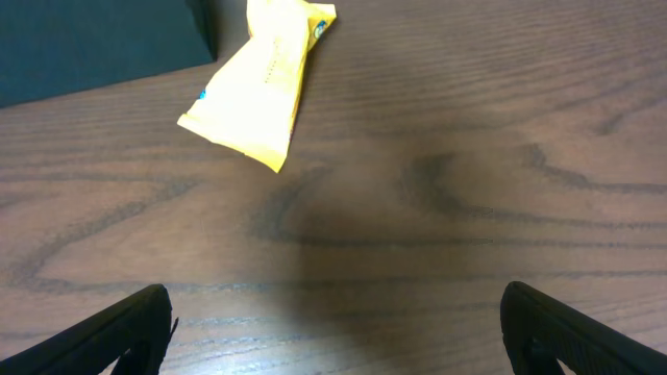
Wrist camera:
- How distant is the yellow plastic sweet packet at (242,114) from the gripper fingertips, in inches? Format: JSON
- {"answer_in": 5.7}
